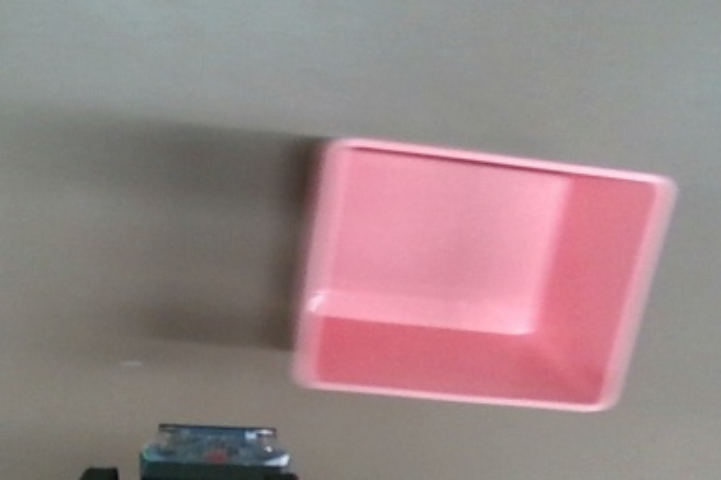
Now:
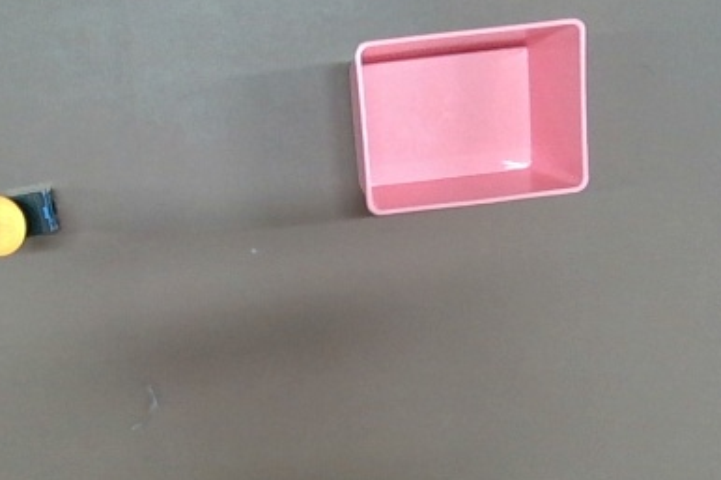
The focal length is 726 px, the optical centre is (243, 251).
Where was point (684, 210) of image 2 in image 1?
[701, 426]
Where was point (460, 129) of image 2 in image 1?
[450, 266]
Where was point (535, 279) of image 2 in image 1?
[494, 473]
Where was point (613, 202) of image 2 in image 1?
[618, 399]
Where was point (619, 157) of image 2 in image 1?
[641, 345]
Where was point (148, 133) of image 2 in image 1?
[11, 170]
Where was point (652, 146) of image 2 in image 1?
[686, 341]
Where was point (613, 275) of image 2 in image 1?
out of view
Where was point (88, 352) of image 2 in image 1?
out of view
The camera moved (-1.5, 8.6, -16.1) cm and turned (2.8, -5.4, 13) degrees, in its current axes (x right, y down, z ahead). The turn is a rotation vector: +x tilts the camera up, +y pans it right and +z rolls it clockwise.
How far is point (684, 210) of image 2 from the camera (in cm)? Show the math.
Same point in image 1: (701, 426)
Lens distortion: small
With the camera's turn undone = (701, 426) rotated by (-2.8, 5.4, -13) degrees = (843, 352)
Parallax in x = 843 - 684 = 159 px
Pixels from centre = 843 - 243 = 600 px
Depth = (focal length * move right - pixels from centre * move ahead) / parallax = (726 * (-1.5) - 600 * (-16.1)) / 159 = (-1089 - (-9660)) / 159 = 8571 / 159 = 53.9 cm
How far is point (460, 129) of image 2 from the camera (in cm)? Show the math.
Same point in image 1: (450, 266)
Lens distortion: small
With the camera's turn undone = (450, 266) rotated by (-2.8, 5.4, -13) degrees = (528, 246)
Parallax in y = 246 - 129 = 117 px
Pixels from centre = 246 - 251 = -5 px
Depth = (focal length * move down - pixels from centre * move ahead) / parallax = (726 * 8.6 - (-5) * (-16.1)) / 117 = (6243.6 - 80.5) / 117 = 6163.1 / 117 = 52.7 cm
